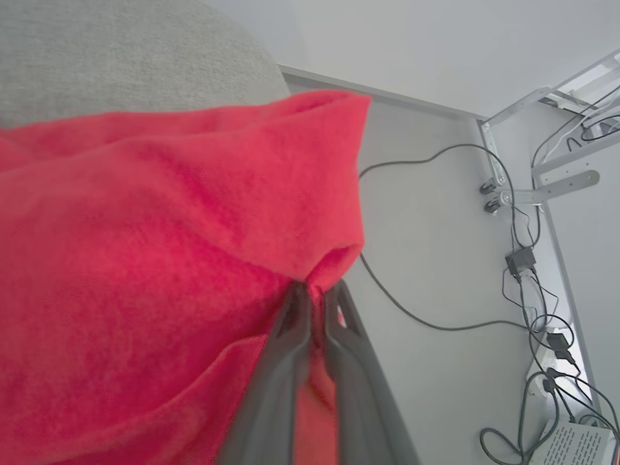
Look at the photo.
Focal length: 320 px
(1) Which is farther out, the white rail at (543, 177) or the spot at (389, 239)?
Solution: white rail at (543, 177)
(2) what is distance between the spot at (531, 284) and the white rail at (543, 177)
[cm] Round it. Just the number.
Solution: 31
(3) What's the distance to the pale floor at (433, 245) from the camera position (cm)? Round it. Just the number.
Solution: 78
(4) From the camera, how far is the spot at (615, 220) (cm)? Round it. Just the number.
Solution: 76
